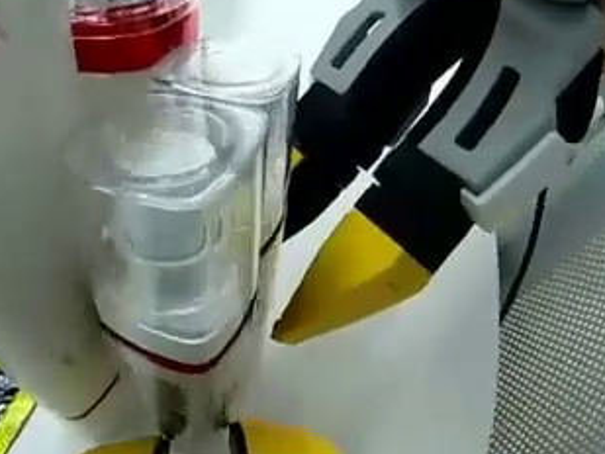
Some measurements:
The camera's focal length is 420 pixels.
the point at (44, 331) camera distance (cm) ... 7.5
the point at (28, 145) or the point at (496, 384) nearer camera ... point at (28, 145)
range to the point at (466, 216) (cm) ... 9.8
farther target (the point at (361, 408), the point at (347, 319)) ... point at (361, 408)
